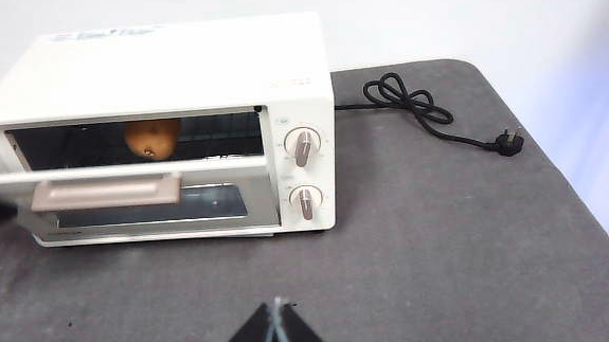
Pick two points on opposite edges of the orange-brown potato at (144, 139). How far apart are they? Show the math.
Actual span: about 5.5 cm
Edge pixels: (125, 139), (177, 139)
Span in pixels = 177 - 125 = 52 px
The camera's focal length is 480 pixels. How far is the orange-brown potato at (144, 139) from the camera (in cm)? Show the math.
Distance from the camera = focal length * actual span / span in pixels = 480 * 5.5 / 52 = 50.8 cm
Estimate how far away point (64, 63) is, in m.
0.542
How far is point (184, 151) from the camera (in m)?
0.645
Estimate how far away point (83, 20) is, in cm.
80.7
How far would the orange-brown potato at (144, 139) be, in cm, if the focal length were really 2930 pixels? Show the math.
Distance from the camera = focal length * actual span / span in pixels = 2930 * 5.5 / 52 = 309.9 cm
